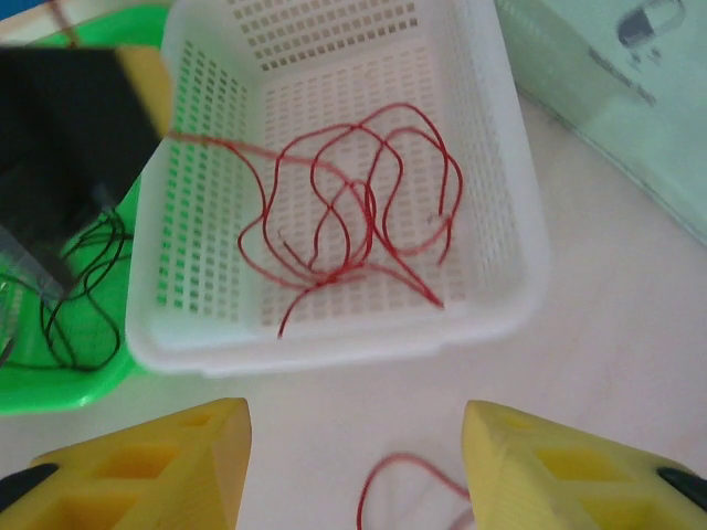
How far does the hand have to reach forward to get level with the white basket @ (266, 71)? 422 mm
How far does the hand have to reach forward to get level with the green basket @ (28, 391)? 163 mm
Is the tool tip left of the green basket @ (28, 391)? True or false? False
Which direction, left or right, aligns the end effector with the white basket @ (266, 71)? Left
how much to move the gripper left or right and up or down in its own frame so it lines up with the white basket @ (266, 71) Left 94 mm and up 50 mm
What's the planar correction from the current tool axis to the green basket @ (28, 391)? Left 235 mm and down 147 mm
